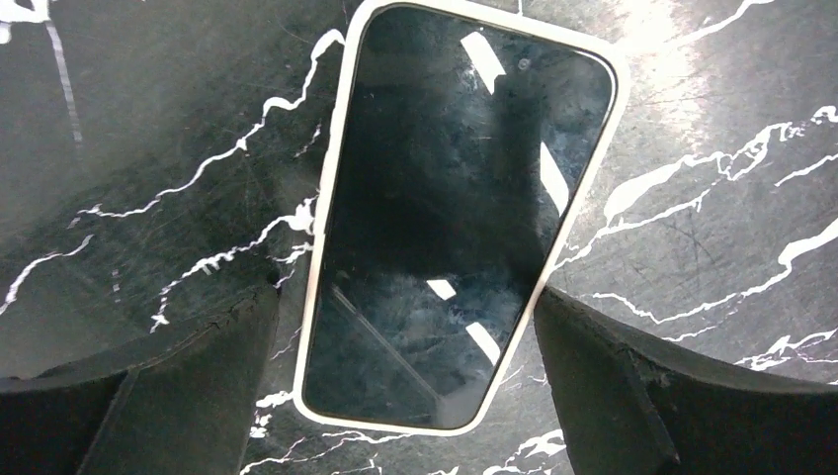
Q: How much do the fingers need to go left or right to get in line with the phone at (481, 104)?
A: right by 21 mm
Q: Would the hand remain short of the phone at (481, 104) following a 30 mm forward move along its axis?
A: no
